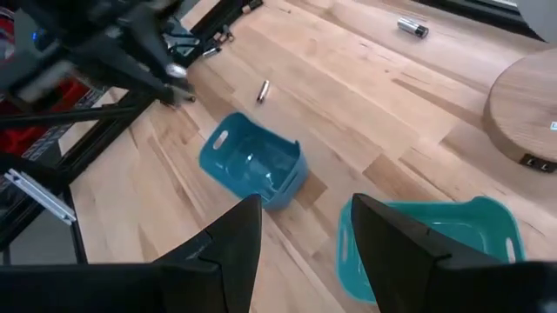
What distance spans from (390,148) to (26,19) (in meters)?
1.397

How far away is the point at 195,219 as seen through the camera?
1.490 ft

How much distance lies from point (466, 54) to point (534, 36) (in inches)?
2.87

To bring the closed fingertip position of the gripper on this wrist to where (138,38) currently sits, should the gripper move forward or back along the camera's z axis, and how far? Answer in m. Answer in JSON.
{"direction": "forward", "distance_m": 0.132}

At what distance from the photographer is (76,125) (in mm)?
720

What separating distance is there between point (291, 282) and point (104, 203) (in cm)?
43.3

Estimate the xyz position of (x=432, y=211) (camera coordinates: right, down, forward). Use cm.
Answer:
(15.6, 5.8, 29.8)

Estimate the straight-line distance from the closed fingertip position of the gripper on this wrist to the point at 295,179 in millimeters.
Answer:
265

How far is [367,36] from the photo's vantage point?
1.535ft

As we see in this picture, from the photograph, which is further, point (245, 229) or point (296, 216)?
point (296, 216)

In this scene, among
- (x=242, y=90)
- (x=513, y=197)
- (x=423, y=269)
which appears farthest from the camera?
(x=242, y=90)

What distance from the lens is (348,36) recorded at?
19.13 inches

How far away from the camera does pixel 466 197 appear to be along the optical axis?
0.314 m

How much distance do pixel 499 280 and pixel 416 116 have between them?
372 millimetres

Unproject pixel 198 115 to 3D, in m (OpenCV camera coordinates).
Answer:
(-0.170, -0.082, 0.558)

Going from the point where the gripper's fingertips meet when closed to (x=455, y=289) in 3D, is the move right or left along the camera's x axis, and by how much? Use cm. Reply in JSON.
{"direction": "right", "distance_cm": 2.1}

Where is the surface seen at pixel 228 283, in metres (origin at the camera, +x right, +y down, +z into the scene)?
(-0.013, 0.028, 0.063)

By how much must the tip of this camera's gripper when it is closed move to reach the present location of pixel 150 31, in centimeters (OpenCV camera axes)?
(-12.8, -12.8, 13.6)

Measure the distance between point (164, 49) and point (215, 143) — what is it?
0.671 ft

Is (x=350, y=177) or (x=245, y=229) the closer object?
(x=245, y=229)

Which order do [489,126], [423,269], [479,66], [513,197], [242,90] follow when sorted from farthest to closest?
1. [242,90]
2. [479,66]
3. [489,126]
4. [513,197]
5. [423,269]

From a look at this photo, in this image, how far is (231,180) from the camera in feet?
1.468

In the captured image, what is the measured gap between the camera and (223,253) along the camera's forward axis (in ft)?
0.202

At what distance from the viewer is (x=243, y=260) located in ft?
0.244

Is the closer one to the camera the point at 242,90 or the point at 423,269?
the point at 423,269

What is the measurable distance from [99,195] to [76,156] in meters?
0.142

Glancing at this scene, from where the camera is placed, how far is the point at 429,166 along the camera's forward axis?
13.57 inches
